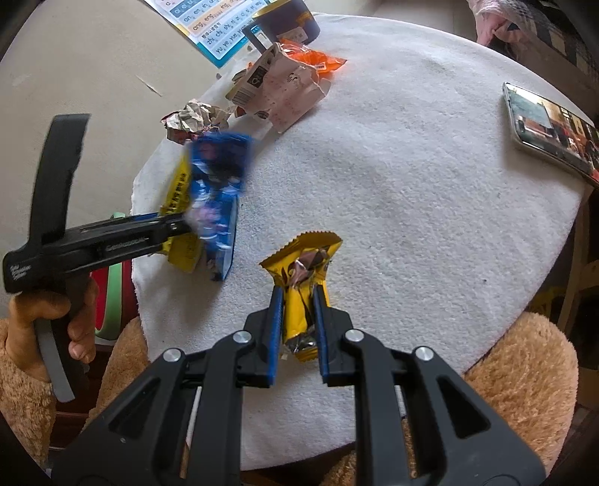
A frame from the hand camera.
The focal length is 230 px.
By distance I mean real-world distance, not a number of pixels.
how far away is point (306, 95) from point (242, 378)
0.220 m
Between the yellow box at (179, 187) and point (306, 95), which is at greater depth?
point (306, 95)
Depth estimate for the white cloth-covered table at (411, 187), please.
0.135 m
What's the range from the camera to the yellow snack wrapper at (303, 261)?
0.119 m
